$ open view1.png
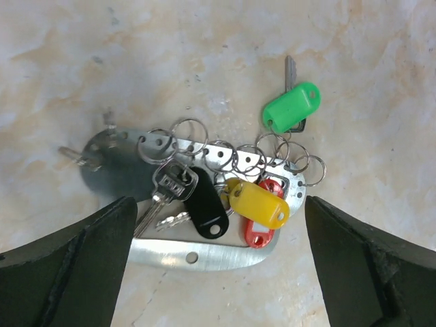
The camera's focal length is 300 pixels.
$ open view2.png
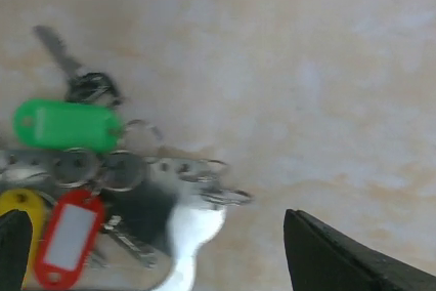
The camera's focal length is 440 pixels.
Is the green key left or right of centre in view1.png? Right.
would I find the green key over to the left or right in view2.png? Left.
